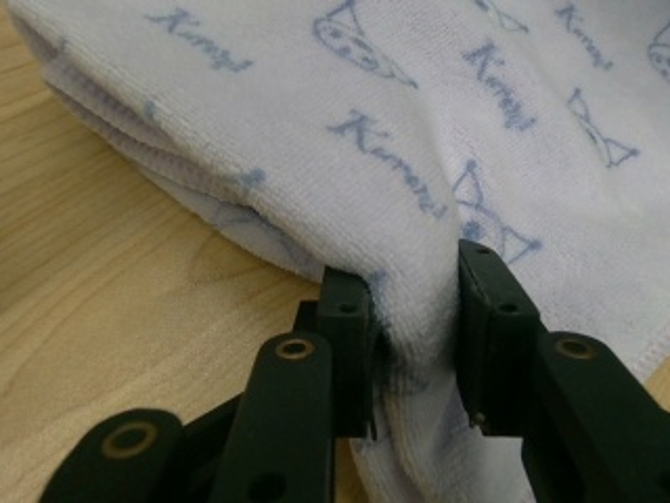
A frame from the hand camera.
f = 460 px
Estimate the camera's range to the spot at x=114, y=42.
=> 3.3 in
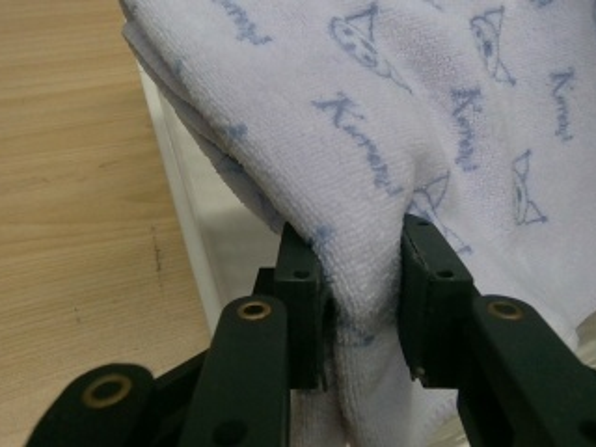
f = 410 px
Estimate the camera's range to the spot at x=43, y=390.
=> 7.5 in
